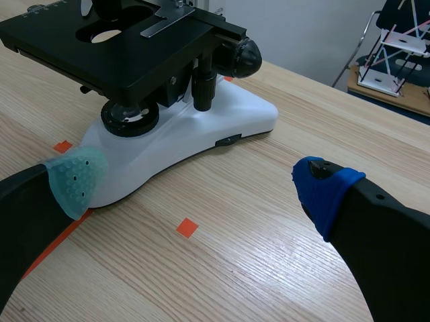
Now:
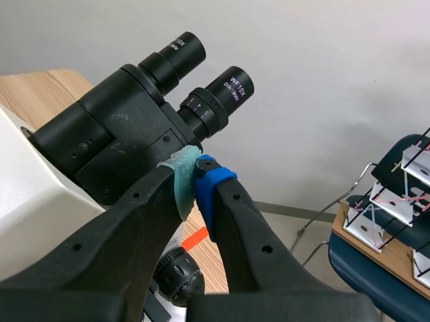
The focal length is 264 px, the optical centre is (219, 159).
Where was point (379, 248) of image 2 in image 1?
[397, 91]
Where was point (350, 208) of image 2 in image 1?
[360, 67]
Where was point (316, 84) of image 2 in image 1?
out of view
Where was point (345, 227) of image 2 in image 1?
[360, 82]
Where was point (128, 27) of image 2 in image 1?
out of view
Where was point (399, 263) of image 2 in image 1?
[417, 101]
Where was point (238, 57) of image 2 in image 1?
out of view
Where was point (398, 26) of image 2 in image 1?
out of view
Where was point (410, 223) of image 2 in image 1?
[425, 52]
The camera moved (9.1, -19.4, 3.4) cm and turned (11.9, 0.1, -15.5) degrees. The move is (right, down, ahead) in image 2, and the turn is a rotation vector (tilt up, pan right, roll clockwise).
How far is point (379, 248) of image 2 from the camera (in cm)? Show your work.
Same point in image 1: (397, 91)
Lens distortion: small
Without the rotation = (397, 91) rotated by (-11.9, -0.1, 15.5) degrees = (398, 195)
Shift in y = 195 - 248 = -53 px
Pixels from centre = 195 - 159 = 36 px
Depth = (focal length * move down - pixels from centre * move ahead) / shift = (264 * (-19.4) - 36 * 3.4) / (-53) = (-5121.6 - 122.4) / (-53) = -5244 / (-53) = 98.9 cm
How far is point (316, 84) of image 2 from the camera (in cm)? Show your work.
Same point in image 1: out of view, so can't triangulate
Depth: about 103.4 cm
